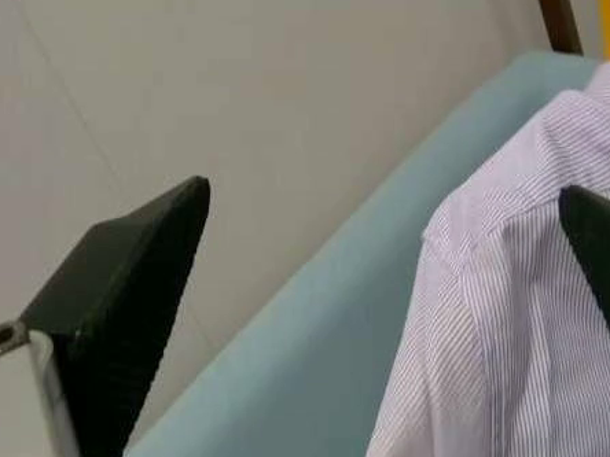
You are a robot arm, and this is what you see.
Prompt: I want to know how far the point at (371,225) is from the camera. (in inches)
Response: About 25.0 inches

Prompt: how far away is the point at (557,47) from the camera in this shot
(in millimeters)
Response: About 770 millimeters

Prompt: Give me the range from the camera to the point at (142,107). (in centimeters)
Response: About 60.9 centimeters

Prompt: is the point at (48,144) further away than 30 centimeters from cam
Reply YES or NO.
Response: YES

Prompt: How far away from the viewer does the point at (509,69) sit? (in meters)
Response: About 0.745 meters

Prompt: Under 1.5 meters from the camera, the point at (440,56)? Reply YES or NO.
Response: YES

